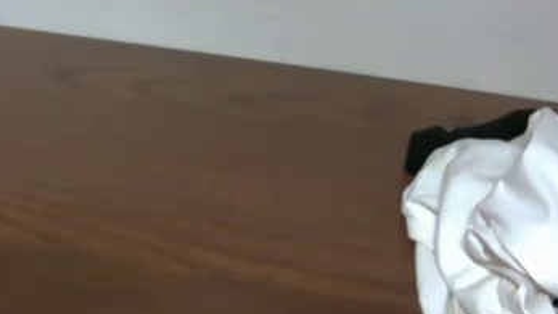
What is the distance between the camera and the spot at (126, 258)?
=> approx. 33.6cm
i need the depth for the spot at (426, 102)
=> approx. 55.6cm
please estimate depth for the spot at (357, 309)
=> approx. 31.0cm
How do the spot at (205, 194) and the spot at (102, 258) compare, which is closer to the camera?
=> the spot at (102, 258)
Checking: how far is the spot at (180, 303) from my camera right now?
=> approx. 30.6cm
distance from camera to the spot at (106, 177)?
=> approx. 40.8cm
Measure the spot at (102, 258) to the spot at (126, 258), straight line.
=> approx. 1.5cm
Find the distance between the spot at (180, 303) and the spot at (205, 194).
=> approx. 10.9cm
